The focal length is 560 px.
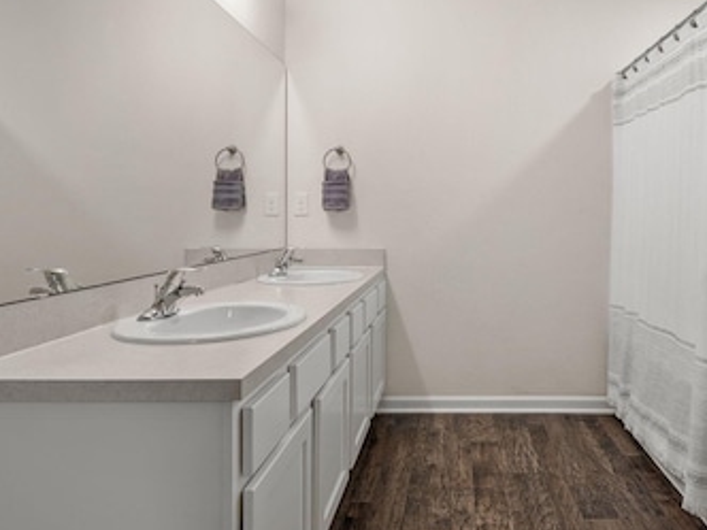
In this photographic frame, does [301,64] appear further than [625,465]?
Yes

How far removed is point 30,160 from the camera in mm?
1367

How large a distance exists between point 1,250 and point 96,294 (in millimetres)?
318

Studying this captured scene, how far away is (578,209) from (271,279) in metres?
1.59

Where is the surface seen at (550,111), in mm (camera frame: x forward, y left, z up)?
(2755, -1048, 811)

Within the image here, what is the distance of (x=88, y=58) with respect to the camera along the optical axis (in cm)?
152

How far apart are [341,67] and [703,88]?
179 cm

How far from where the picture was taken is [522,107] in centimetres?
278

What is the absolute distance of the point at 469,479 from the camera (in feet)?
7.17

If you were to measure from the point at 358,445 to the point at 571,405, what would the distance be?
1256mm

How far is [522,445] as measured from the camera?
2468mm

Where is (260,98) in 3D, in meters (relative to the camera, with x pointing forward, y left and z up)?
(2.64, 0.39, 0.77)

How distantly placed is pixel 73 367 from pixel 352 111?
2.09 m

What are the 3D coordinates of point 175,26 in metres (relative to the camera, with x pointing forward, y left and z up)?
(1.90, 0.55, 0.78)

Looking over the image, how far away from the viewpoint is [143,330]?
150 cm

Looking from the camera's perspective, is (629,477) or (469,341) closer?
(629,477)

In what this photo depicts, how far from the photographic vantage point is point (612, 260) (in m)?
2.73

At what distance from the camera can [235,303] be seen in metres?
1.78

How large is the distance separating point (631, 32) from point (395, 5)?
49.6 inches

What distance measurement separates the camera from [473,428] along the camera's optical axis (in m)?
2.72
